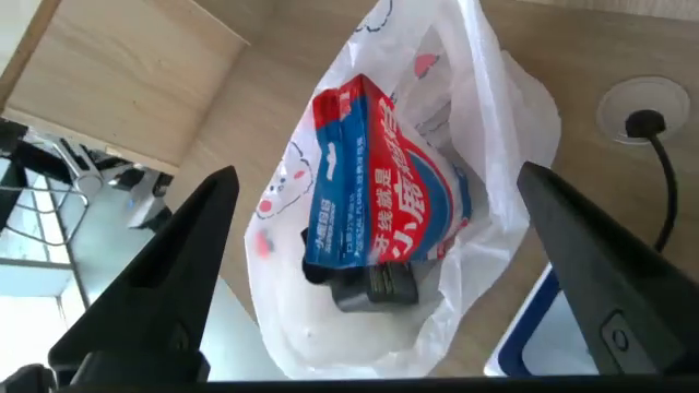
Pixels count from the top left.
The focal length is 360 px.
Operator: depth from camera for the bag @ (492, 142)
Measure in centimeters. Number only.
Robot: 26.8
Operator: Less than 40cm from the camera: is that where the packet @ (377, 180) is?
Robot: yep
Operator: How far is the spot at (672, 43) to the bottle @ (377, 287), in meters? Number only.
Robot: 0.310
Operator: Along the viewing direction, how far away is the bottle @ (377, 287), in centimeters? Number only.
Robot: 28.9
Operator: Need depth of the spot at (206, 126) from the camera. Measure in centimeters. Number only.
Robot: 64.6
